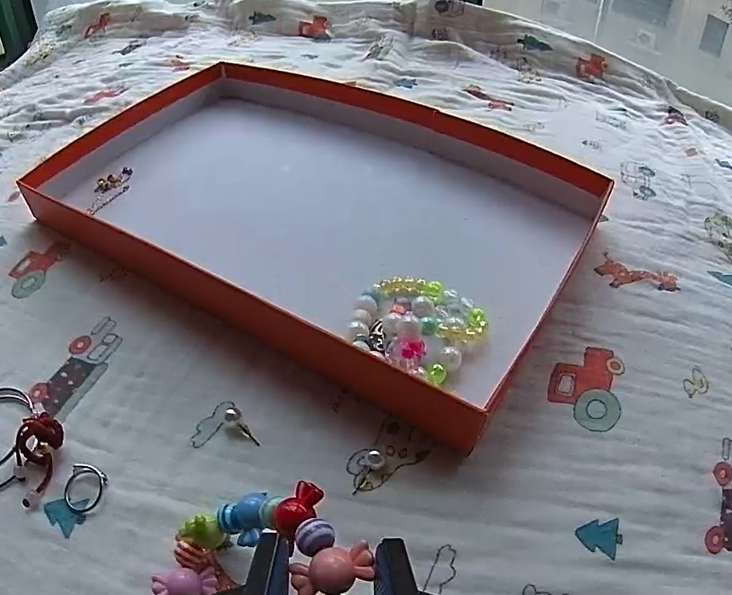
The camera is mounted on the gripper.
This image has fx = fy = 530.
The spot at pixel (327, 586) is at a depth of 10.9 cm.
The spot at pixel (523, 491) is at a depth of 17.3 cm.
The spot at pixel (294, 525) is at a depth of 12.7 cm.
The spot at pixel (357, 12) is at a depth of 49.1 cm.
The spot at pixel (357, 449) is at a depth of 18.3 cm.
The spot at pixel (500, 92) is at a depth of 40.9 cm.
